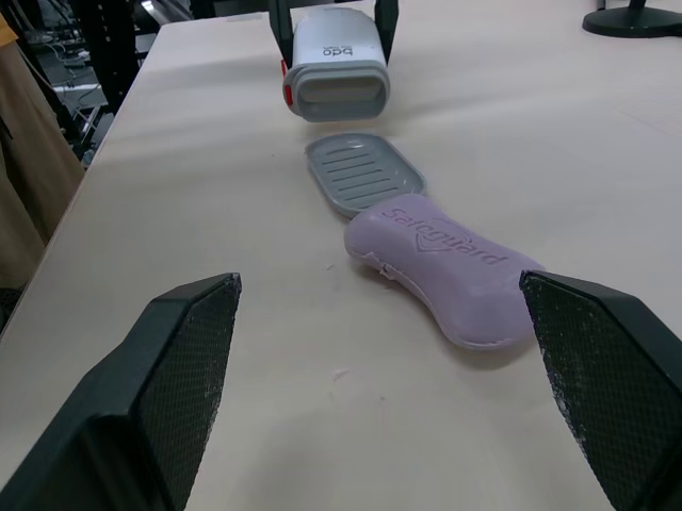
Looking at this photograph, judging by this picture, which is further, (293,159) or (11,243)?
(11,243)

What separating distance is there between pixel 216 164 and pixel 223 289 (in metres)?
0.223

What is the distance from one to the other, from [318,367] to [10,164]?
2.592 feet

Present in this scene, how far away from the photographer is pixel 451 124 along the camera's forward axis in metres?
0.311

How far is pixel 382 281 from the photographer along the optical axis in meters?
0.185

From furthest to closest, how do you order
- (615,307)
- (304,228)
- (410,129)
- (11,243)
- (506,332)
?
(11,243)
(410,129)
(304,228)
(506,332)
(615,307)

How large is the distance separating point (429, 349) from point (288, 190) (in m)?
0.141

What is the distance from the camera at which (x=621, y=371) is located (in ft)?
0.219

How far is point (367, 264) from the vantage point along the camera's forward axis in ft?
0.602

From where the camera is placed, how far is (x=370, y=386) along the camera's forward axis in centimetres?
14.3

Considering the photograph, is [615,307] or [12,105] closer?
[615,307]

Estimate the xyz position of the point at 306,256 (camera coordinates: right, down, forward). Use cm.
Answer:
(-1.9, 0.0, 20.0)

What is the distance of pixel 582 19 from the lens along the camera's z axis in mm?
474

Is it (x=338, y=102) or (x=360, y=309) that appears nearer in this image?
(x=360, y=309)

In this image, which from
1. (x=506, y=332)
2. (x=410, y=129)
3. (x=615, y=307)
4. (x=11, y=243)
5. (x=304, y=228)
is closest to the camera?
(x=615, y=307)

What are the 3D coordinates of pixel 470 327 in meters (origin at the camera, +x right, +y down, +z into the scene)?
(0.042, 0.024, 0.141)

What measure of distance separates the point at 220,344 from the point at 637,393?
76mm

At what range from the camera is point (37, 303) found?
19.0 cm

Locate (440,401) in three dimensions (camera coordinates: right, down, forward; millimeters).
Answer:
(31, 48, 136)

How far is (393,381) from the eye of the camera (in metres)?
0.144

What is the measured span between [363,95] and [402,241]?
14.4cm

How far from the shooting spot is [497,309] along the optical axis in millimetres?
143

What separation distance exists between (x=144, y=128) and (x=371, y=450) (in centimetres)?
33.8
